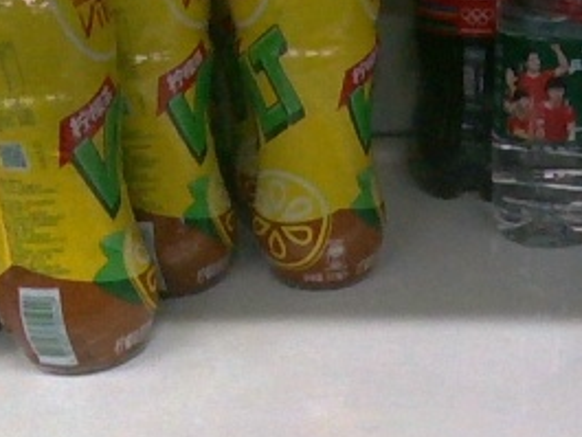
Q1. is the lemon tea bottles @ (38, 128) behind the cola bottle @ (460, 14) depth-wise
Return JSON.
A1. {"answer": false}

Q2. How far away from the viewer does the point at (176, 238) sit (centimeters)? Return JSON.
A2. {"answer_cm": 44.3}

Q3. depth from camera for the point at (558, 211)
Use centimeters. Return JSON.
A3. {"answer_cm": 47.6}

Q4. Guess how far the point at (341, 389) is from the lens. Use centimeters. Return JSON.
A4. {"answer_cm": 37.1}

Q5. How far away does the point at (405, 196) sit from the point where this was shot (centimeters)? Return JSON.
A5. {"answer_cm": 56.9}

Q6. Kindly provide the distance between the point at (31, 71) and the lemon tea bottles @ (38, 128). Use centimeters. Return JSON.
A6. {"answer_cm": 2.1}

